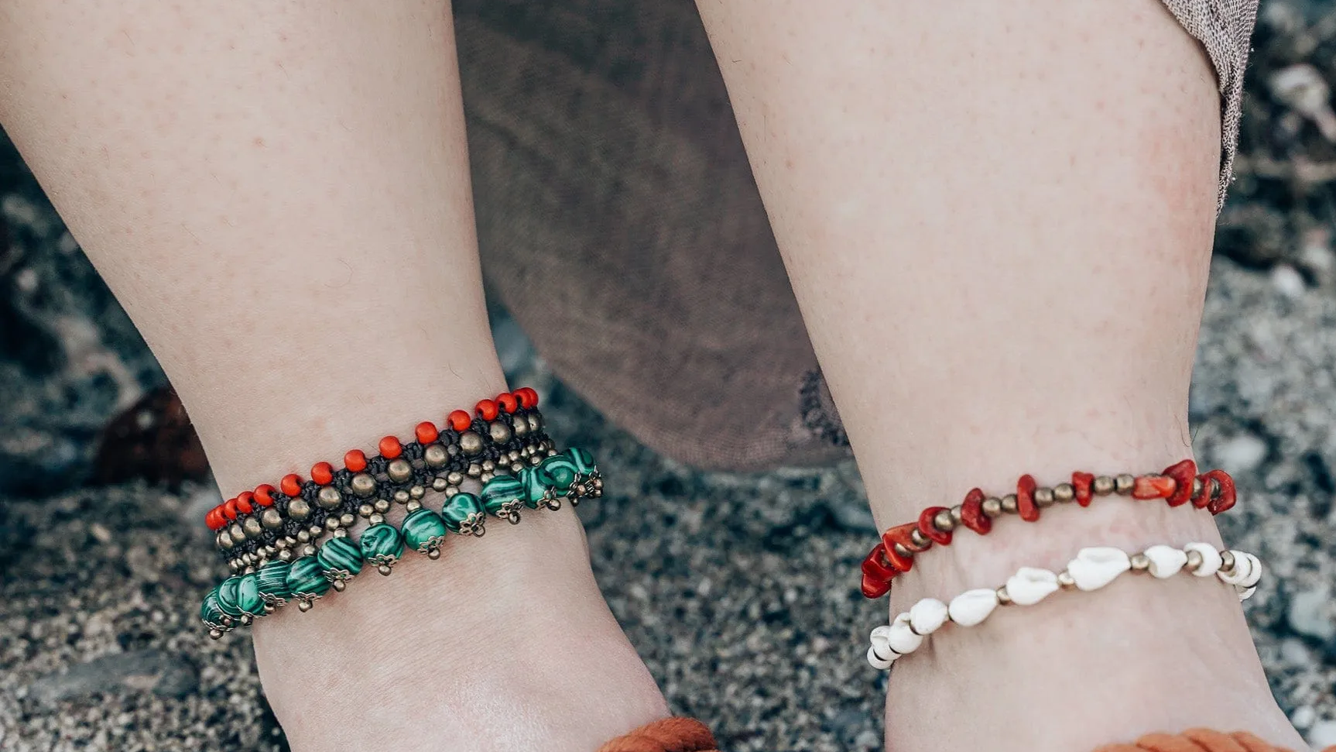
**Question:** Quick question, how long is the dark stone at pixel (x=119, y=677) (centimetres)? No need to be exact. Number only.
**Answer:** 4

**Question:** How far from the camera would you say the dark stone at pixel (x=119, y=677) is (centimetres)? No need to be exact. Number only.
**Answer:** 57

